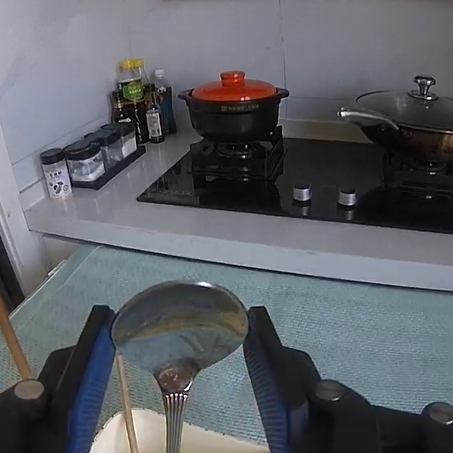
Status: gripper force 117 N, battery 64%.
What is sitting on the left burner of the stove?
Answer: A dark pot with an orange-red lid
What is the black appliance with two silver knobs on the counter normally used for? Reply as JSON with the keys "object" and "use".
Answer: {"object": "stove", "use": "cooking food"}
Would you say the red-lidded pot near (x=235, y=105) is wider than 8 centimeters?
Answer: Yes.
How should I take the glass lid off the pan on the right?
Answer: Lift it straight up by the knob on top, using a cloth or mitt in case it's hot.
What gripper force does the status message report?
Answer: The reported gripper force is 117 N.
